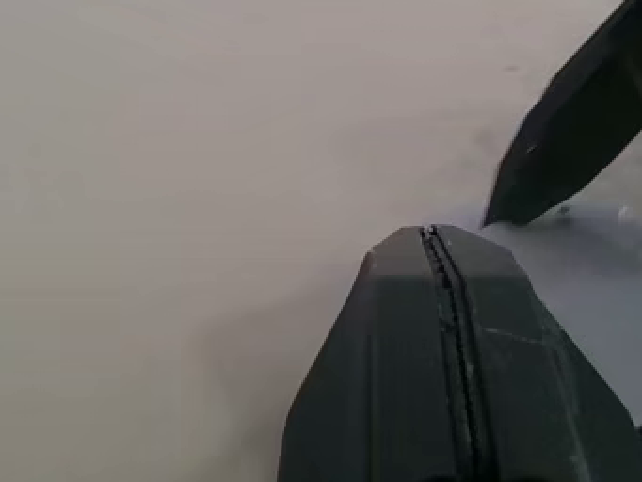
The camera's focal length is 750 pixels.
> What distance is there between the surface at (514, 360) and the surface at (407, 294)?
[A] 14 mm [B] 28 mm [C] 56 mm [D] 113 mm
A
> Tell me which of the surface at (607, 247) and the surface at (514, 360) is more distant from the lens.
[A] the surface at (514, 360) [B] the surface at (607, 247)
B
> Let me know the depth of the surface at (614, 449).
[A] 103 mm [B] 60 mm
B
> I need to know if the surface at (407, 294) is closer than 200 mm to the camera.
[A] No [B] Yes
B
